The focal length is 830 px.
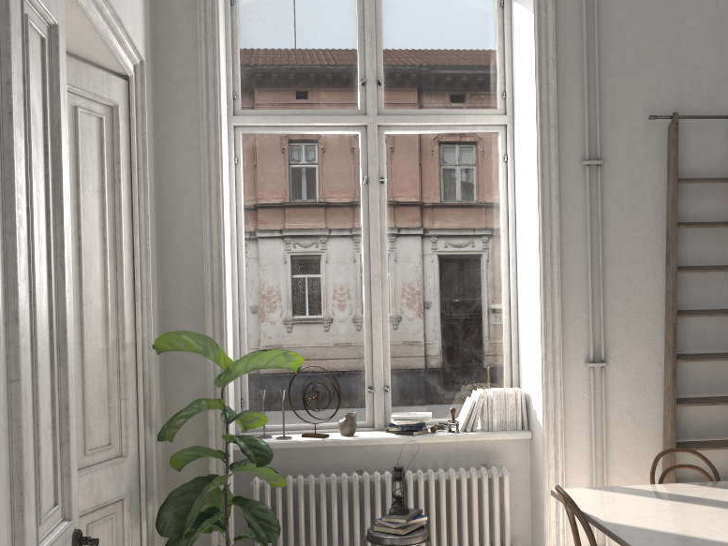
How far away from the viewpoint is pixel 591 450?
4778 mm

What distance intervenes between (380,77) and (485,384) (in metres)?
2.04

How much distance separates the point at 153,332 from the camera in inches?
170

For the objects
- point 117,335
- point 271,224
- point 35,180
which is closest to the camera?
point 35,180

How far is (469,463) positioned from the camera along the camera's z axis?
4981 mm

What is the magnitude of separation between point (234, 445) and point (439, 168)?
2120 millimetres

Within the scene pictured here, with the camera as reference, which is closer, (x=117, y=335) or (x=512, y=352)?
(x=117, y=335)

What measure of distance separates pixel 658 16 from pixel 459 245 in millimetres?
1760

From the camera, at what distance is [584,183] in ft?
15.8

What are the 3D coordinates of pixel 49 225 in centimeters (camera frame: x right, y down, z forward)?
(-98, -15, 259)

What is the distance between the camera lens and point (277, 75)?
5.19m

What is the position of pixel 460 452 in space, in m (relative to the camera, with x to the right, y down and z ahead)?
(0.58, 1.09, 4.98)

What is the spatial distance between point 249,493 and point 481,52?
10.1ft

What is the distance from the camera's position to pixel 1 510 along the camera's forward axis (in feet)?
6.42

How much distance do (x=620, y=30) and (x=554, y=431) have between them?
7.71ft

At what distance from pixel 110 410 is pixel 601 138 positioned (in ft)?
10.2

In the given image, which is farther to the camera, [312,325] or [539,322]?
[312,325]

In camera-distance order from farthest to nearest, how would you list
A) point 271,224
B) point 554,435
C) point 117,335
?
point 271,224, point 554,435, point 117,335

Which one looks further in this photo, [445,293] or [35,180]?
[445,293]

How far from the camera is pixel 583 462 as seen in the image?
477 centimetres

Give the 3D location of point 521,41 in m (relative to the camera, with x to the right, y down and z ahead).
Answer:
(0.95, -1.40, 5.09)

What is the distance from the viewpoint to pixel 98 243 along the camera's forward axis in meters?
3.65

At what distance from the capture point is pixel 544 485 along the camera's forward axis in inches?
187
